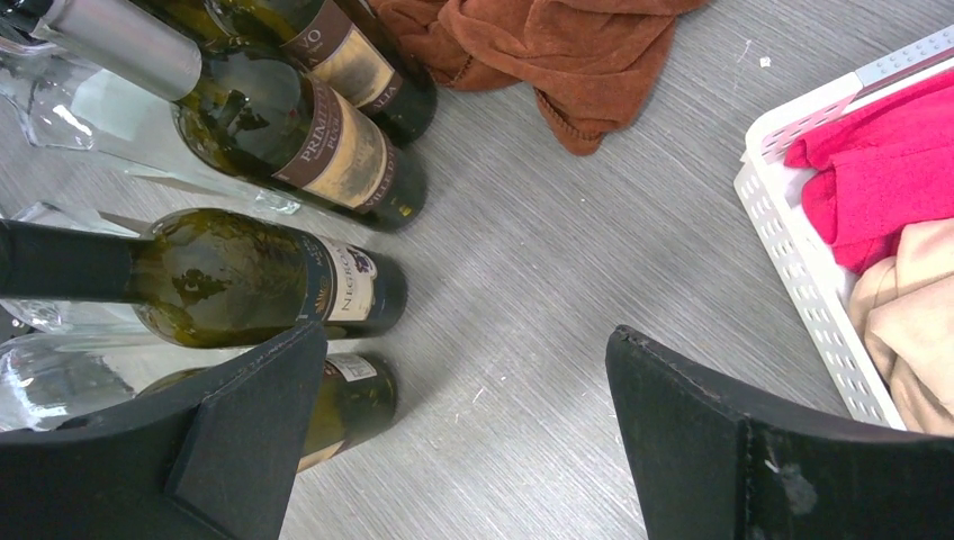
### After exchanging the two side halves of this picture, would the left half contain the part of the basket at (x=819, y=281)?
Yes

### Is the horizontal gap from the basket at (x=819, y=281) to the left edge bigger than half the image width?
Yes

